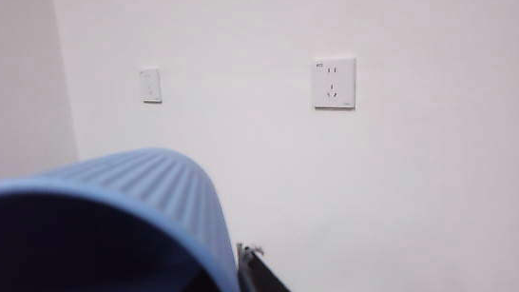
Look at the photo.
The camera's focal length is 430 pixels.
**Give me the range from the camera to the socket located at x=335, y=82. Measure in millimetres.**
746 mm.

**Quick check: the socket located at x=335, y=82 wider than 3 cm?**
Yes.

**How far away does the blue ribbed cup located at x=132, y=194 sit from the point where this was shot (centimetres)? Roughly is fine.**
10 cm.

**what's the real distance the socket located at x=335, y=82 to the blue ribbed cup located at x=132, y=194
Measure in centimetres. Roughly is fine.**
70 cm.

